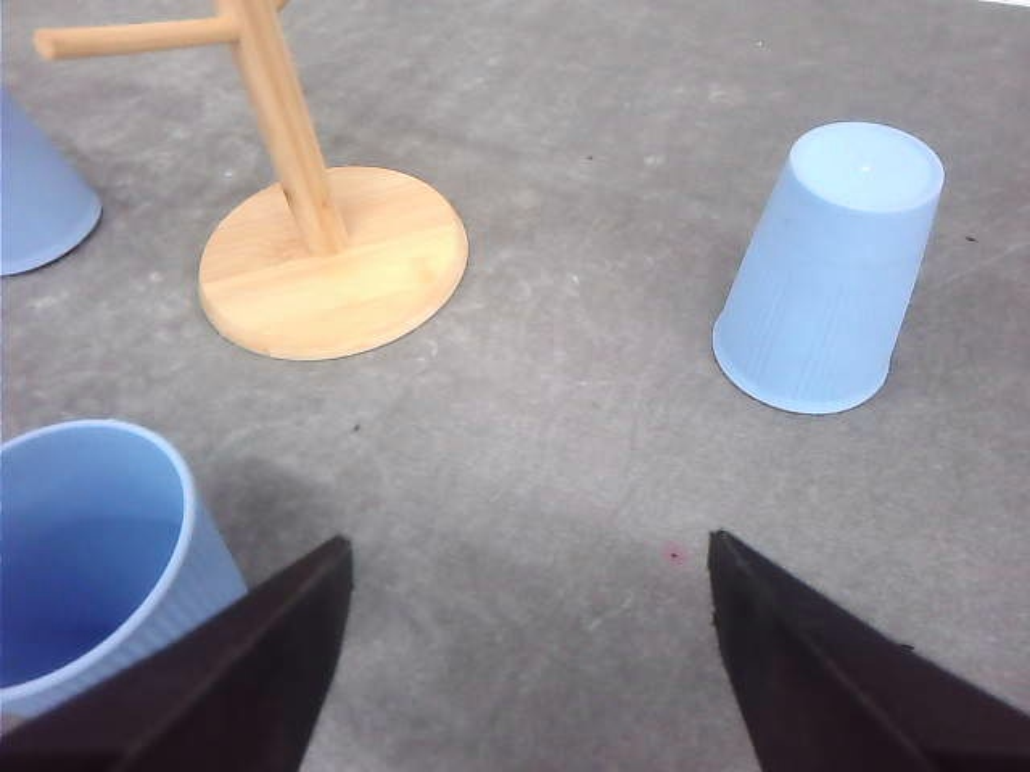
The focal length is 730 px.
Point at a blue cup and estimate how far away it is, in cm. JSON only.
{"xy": [807, 330], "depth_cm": 31.1}
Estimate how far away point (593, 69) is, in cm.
54.1
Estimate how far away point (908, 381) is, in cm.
35.2
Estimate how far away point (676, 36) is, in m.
0.566
